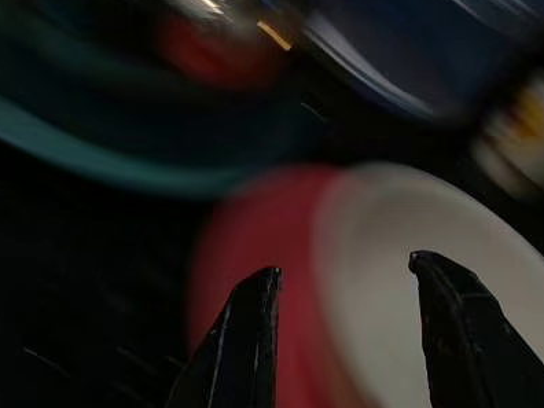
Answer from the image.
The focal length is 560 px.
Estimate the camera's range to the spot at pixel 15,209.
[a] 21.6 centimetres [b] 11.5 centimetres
[a]

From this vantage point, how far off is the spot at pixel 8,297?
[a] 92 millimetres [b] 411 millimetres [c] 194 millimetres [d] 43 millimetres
[c]

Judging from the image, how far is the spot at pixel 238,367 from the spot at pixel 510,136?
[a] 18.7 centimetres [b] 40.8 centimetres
[b]

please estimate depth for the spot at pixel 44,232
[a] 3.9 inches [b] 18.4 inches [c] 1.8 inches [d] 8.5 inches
[d]

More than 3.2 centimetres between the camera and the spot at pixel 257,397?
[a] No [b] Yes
[b]

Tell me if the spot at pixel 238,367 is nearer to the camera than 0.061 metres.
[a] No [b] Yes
[a]

